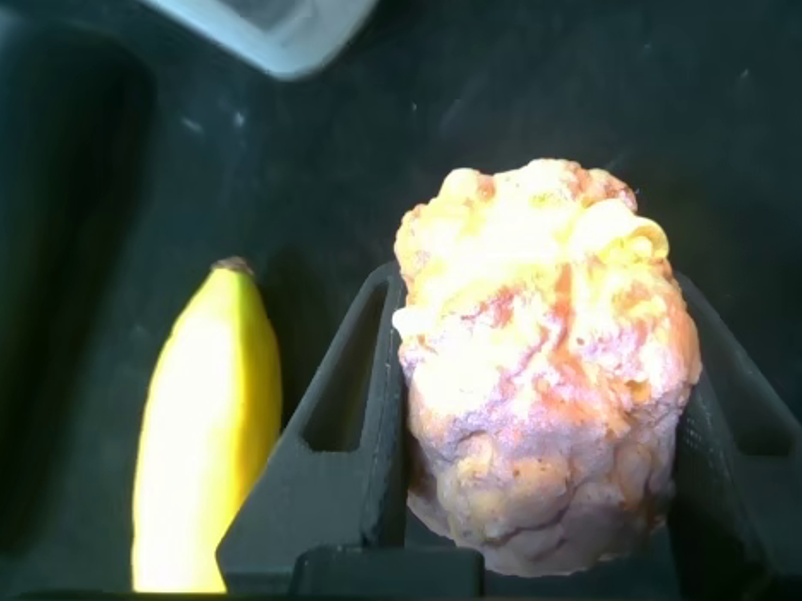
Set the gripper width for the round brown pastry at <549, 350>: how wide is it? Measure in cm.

5.0 cm, roughly.

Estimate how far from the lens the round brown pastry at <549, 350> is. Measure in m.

Looks like 0.090 m.

